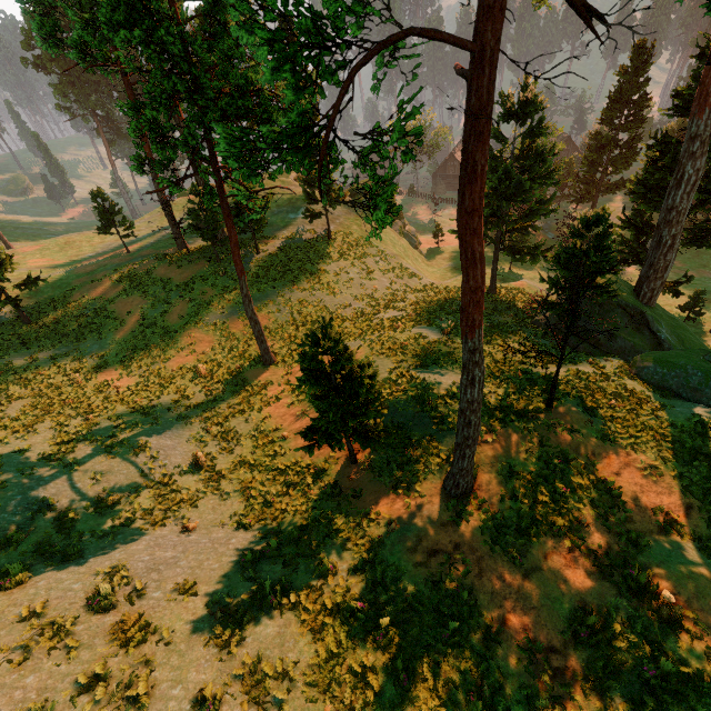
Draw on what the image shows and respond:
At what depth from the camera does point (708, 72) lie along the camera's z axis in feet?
58.9

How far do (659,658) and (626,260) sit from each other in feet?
96.0

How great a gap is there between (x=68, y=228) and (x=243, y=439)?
2943 inches

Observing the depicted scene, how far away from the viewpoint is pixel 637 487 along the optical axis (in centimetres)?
1079

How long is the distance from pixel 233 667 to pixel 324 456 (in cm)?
755

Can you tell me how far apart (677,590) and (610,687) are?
2.89 meters

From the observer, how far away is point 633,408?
45.6ft

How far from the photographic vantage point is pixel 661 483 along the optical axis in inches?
427

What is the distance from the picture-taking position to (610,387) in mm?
15234

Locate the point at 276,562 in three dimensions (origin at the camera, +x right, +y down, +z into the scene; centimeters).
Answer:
(-226, 589, 1011)

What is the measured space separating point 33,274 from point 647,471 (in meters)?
46.5

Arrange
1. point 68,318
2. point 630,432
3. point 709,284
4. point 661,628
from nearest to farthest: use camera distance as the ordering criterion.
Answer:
point 661,628 → point 630,432 → point 68,318 → point 709,284

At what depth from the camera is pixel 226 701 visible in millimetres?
6723

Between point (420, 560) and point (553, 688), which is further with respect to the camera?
point (420, 560)

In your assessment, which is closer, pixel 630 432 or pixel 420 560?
pixel 420 560

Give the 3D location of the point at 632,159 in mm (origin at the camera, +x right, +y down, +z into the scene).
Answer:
(37620, -26613, 48250)

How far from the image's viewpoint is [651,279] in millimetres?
23297

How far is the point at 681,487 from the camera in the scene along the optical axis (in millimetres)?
10781

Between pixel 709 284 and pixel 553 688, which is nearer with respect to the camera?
pixel 553 688

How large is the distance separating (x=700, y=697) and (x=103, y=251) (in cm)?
5282

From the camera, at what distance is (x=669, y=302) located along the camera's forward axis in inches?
1458

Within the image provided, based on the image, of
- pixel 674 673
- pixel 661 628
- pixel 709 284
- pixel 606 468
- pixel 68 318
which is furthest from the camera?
pixel 709 284

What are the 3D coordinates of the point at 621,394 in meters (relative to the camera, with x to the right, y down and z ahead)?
(11.18, 1.66, 14.94)
